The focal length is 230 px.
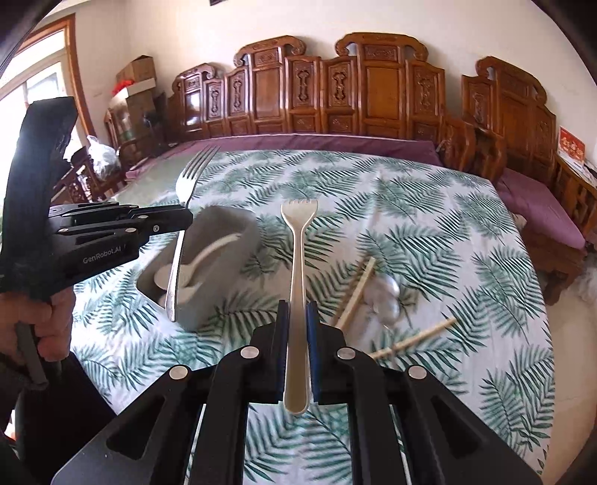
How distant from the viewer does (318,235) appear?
387 millimetres

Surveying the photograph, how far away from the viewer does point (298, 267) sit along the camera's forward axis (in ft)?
0.460

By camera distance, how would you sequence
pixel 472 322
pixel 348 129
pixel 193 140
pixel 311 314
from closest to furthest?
pixel 311 314
pixel 472 322
pixel 348 129
pixel 193 140

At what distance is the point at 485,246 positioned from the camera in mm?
320

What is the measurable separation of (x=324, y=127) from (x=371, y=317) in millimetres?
1231

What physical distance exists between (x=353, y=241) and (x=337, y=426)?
27.5 cm

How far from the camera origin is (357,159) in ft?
1.982

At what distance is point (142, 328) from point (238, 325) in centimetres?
16.5

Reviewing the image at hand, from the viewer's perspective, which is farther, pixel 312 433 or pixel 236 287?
pixel 236 287

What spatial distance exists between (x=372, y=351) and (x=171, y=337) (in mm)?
263

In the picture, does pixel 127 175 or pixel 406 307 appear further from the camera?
pixel 127 175

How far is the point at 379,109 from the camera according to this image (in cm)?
101.6

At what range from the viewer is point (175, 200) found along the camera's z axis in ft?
1.859

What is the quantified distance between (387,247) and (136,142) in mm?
2015

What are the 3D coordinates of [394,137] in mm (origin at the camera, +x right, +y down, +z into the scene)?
(533, -624, 1062)

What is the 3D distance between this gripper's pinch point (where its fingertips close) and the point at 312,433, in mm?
153

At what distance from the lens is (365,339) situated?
24.7 cm

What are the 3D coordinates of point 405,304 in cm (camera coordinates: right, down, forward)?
(14.1, 6.9, 27.2)

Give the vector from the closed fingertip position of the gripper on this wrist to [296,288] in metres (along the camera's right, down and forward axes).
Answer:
(-0.001, -0.015, 0.003)

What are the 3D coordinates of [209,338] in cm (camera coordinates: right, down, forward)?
(-11.4, 11.3, 26.8)

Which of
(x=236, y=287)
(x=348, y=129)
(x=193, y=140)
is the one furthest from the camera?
(x=193, y=140)

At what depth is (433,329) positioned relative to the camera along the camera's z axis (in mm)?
238

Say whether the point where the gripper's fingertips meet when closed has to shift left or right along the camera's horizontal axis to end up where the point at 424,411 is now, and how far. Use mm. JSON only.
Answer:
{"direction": "right", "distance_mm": 35}

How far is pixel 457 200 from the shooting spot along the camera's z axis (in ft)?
1.401

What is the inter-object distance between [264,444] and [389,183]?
542 millimetres

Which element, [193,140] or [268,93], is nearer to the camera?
[268,93]

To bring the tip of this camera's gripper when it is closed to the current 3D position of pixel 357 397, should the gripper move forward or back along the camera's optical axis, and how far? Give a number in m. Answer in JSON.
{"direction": "back", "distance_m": 0.071}
